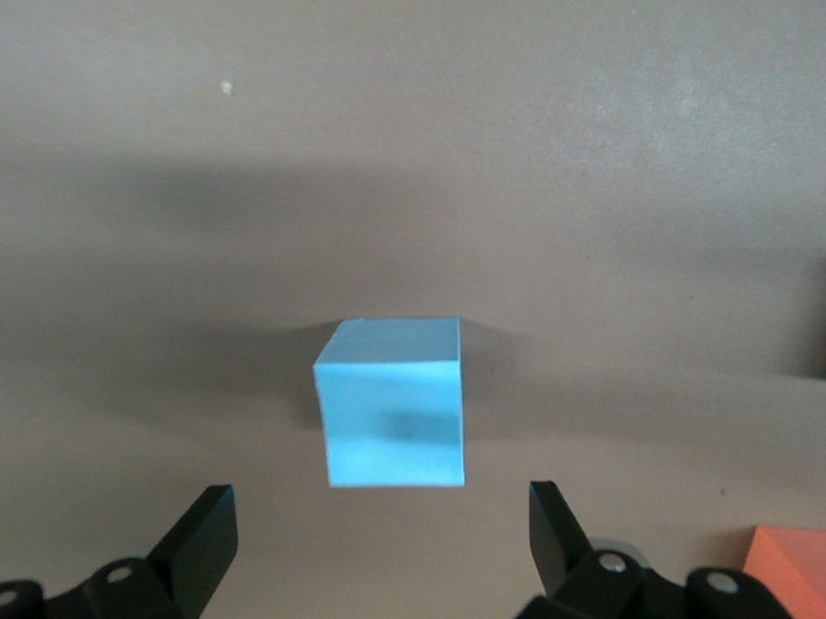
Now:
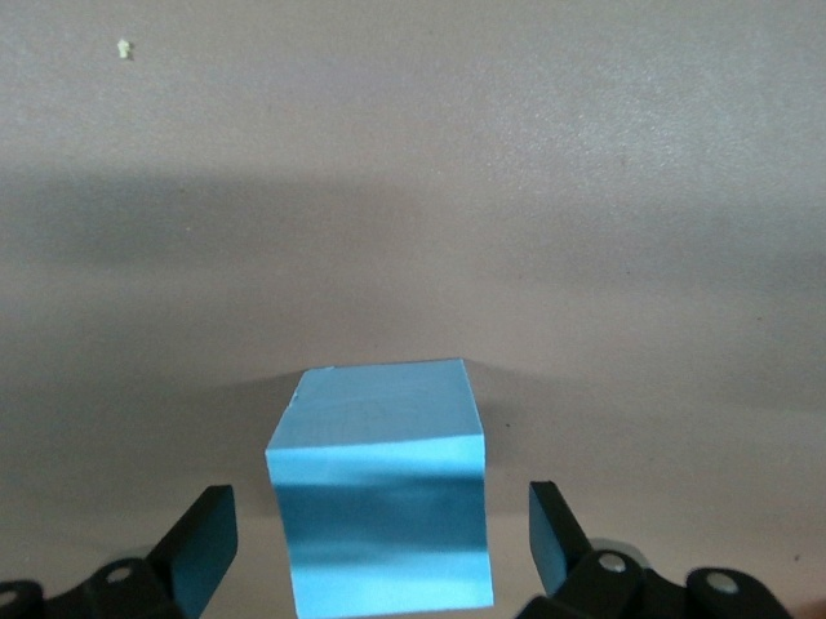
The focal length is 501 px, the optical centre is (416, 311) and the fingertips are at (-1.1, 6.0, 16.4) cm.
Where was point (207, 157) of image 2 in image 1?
[279, 163]
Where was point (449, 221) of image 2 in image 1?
[451, 214]
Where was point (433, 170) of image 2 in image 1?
[440, 177]
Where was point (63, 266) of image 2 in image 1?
[175, 238]
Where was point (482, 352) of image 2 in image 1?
[473, 313]
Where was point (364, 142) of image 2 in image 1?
[391, 155]
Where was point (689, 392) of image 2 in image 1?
[635, 353]
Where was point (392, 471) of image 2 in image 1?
[397, 382]
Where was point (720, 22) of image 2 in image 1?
[658, 71]
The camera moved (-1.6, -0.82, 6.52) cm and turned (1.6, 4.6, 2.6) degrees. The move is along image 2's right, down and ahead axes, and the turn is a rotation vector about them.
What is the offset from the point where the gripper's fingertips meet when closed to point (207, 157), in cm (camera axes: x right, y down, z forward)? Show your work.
Match in image 1: (279, 163)
Lens distortion: small
Without the rotation = (279, 163) rotated by (-1.6, -4.6, -2.6) degrees = (230, 182)
Shift in y = 182 - 157 = 25 px
Pixels from centre = 182 - 311 = -129 px
Depth = (focal length * move down - pixels from centre * move ahead) / shift = (501 * (-0.82) - (-129) * 6.52) / 25 = (-410.82 - (-841.08)) / 25 = 430.26 / 25 = 17.2 cm
Right of the camera = (x - centre x) * depth / focal length = (207 - 416) * 17.2 / 501 = -7.2 cm
Down from the camera = (y - centre y) * depth / focal length = (157 - 311) * 17.2 / 501 = -5.3 cm
From the fingertips = (right, down, depth) - fingertips = (-7.2, -5.3, 17.2) - (-1.1, 6.0, 16.4) = (-6.1, -11.3, 0.8) cm
Between the fingers? no
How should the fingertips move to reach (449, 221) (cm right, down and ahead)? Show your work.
Match in image 1: (451, 214)
Lens distortion: small
Without the rotation = (451, 214) rotated by (-1.6, -4.6, -2.6) degrees = (407, 228)
Shift in x = 407 - 449 = -42 px
Pixels from centre = 407 - 416 = -9 px
Depth = (focal length * move right - pixels from centre * move ahead) / shift = (501 * (-1.6) - (-9) * 6.52) / (-42) = (-801.6 - (-58.68)) / (-42) = -742.92 / (-42) = 17.7 cm
Right of the camera = (x - centre x) * depth / focal length = (449 - 416) * 17.7 / 501 = 1.2 cm
Down from the camera = (y - centre y) * depth / focal length = (221 - 311) * 17.7 / 501 = -3.2 cm
From the fingertips = (right, down, depth) - fingertips = (1.2, -3.2, 17.7) - (-1.1, 6.0, 16.4) = (2.3, -9.2, 1.3) cm
Between the fingers? no
